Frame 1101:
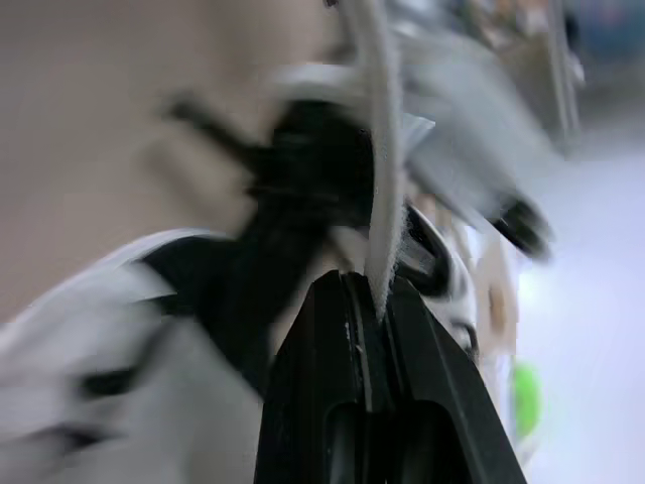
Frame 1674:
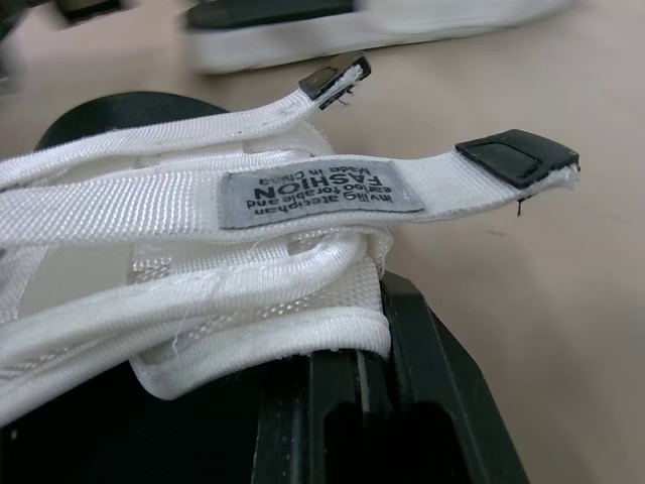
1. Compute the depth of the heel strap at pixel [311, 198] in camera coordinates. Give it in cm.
7 centimetres.
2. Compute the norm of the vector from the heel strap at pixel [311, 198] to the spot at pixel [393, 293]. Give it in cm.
2 centimetres.
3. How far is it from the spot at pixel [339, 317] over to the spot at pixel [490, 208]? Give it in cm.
4 centimetres.
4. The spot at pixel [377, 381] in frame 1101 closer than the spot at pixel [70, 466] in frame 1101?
Yes.
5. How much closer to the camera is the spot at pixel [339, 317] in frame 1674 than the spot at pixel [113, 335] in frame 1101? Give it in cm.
5 centimetres.
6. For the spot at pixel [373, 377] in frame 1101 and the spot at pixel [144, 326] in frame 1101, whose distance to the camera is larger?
The spot at pixel [144, 326] in frame 1101.
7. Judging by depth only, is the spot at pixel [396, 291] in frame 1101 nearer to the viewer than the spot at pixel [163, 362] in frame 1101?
Yes.
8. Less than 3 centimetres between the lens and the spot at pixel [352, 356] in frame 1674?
No.
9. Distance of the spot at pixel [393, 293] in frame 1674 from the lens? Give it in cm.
7 centimetres.
